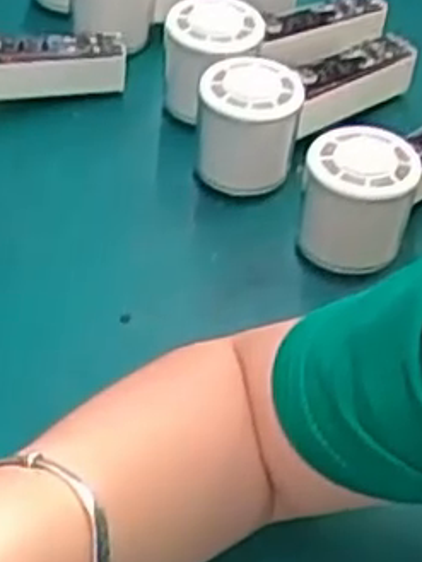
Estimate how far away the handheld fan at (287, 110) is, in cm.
61.1
